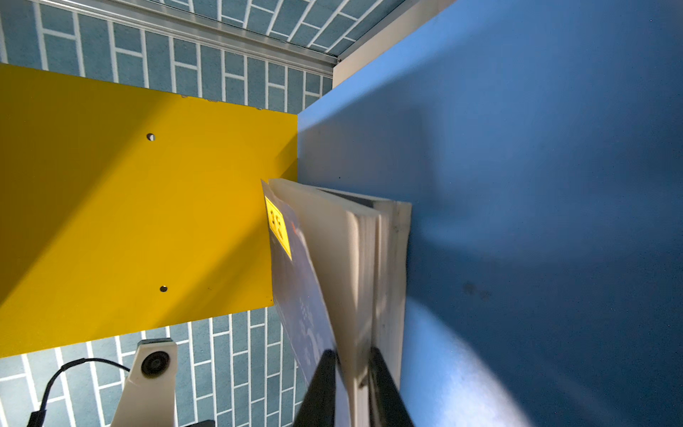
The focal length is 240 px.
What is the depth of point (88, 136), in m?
0.19
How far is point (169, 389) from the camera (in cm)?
21.5
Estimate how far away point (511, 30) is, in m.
0.07
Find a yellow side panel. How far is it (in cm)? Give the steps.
Pixel: (129, 203)
Opposite edges: (148, 89), (148, 329)
Size in the image = 329 − 89 = 240 px
Physical size ≈ 19.8 cm
Depth = focal length × physical size / size in the image = 240 × 19.8 / 240 = 19.8 cm
